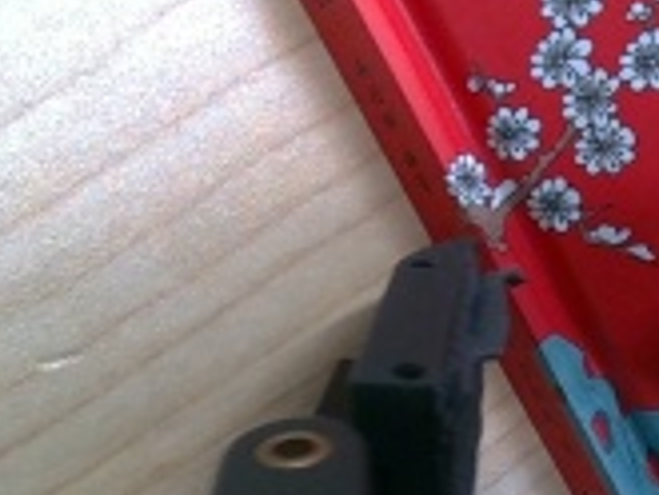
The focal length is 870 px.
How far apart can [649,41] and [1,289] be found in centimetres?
7.4

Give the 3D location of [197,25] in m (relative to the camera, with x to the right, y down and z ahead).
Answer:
(-0.015, -0.026, 0.108)

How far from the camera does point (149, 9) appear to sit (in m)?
0.11

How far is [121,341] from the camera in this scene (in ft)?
0.32

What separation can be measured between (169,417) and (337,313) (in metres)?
0.02

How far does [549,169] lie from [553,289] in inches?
0.59

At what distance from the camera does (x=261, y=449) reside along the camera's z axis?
70mm

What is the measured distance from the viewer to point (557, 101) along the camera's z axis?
100mm

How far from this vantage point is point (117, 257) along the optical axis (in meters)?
0.10

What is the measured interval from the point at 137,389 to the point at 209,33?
4.2 centimetres

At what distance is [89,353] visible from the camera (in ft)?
0.32

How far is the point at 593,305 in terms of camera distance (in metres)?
0.10

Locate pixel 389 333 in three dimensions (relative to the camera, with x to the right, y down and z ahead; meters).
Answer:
(0.005, 0.008, 0.078)

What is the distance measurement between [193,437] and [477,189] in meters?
0.04

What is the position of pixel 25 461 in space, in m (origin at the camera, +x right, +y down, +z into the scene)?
(-0.029, 0.021, 0.093)

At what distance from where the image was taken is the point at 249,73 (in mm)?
110

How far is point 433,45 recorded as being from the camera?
10.1 cm

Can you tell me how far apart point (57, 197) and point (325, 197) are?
0.098 ft
